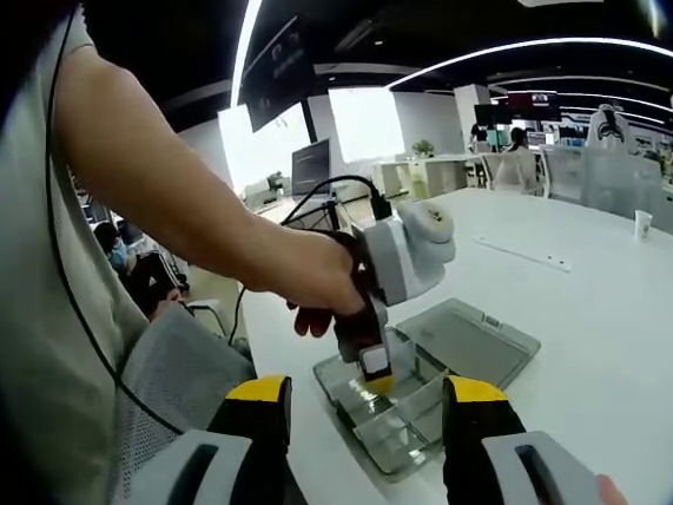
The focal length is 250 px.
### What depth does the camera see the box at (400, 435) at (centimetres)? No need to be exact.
Around 20 cm

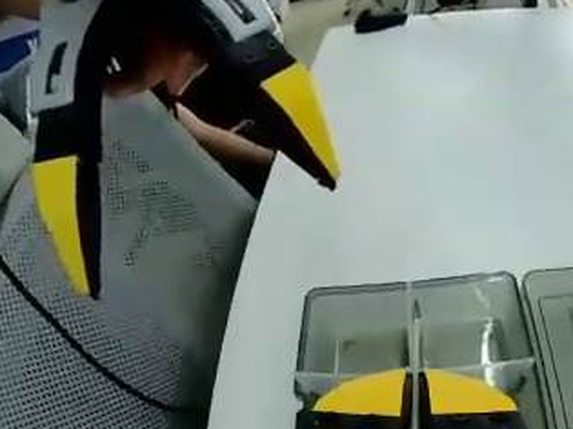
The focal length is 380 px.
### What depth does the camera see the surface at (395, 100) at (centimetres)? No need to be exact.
Around 42 cm

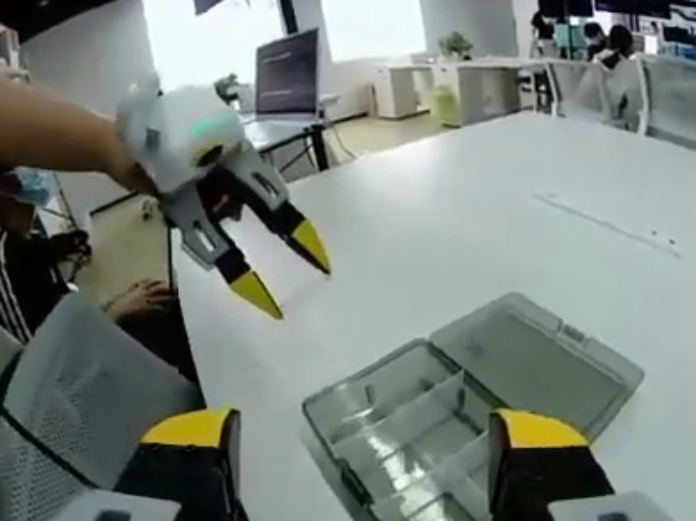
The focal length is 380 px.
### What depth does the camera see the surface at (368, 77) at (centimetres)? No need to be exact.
Around 456 cm

